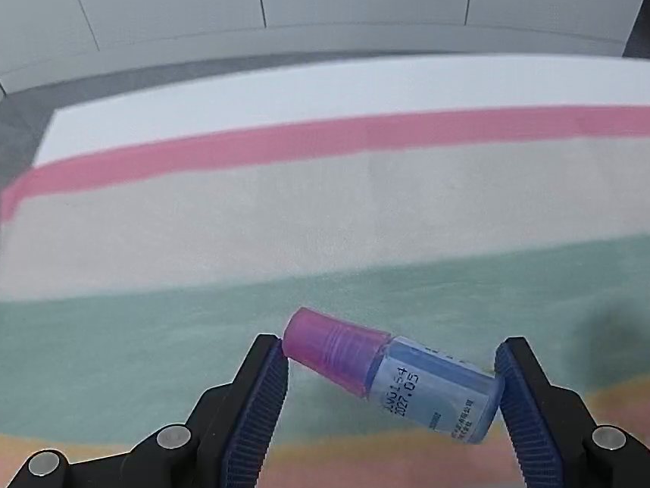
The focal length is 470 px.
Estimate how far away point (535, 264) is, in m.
0.248
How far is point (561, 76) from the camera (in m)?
0.338
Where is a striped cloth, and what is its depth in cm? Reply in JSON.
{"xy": [316, 233], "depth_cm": 25.5}
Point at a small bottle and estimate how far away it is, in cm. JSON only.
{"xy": [403, 377], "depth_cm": 10.6}
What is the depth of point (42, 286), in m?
0.229
